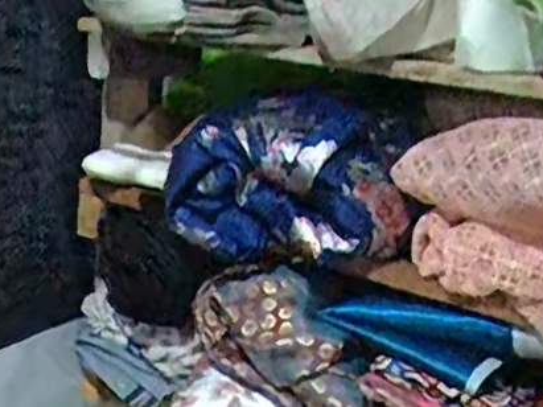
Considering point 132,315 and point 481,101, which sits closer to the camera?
point 481,101

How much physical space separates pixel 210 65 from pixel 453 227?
1.099 ft

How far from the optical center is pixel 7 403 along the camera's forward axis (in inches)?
42.94

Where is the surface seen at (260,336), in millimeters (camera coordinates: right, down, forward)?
(-12, 147, 848)

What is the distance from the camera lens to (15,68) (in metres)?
0.987

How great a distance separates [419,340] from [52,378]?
24.18 inches

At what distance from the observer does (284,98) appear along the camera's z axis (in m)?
0.839

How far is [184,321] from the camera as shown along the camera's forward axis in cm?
95.4

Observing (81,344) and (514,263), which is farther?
(81,344)

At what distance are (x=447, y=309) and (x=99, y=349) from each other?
48.2cm

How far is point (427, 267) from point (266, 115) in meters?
0.241

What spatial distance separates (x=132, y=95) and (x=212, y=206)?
0.255 metres

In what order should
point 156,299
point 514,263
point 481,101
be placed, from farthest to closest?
point 156,299 > point 481,101 > point 514,263

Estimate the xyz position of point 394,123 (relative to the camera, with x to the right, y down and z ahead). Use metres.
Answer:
(0.144, -0.094, 0.903)

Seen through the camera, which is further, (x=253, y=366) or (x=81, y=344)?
(x=81, y=344)

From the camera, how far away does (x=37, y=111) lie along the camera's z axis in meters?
1.033

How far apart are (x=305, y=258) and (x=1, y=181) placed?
43.6 cm

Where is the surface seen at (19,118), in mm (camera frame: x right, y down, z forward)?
(-338, -114, 1010)

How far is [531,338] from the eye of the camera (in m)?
0.758

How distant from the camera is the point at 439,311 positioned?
802mm

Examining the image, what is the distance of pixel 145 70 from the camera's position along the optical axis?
0.959 m

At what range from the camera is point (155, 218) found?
3.066 feet

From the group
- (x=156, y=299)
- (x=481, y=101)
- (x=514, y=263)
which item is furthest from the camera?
(x=156, y=299)
